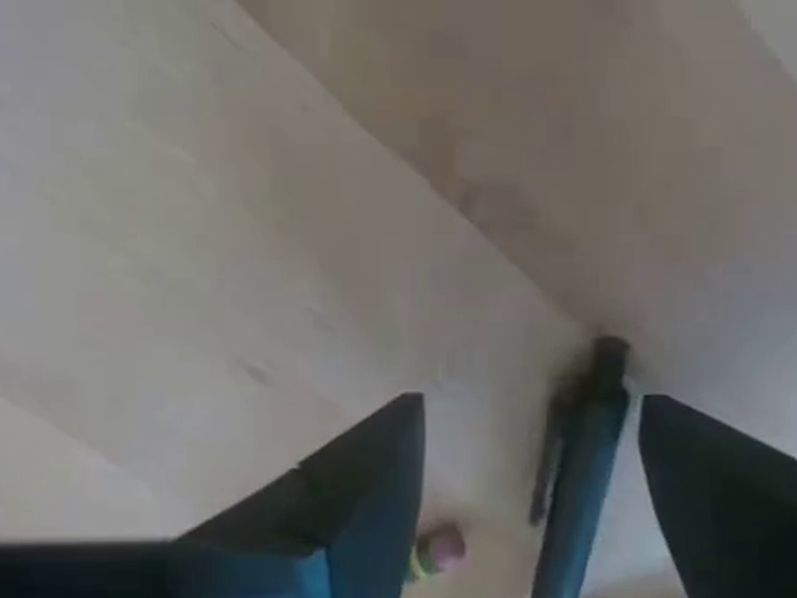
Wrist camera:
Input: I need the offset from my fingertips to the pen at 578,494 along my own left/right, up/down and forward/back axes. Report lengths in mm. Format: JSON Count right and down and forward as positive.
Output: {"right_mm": 7, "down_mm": 13, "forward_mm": -2}
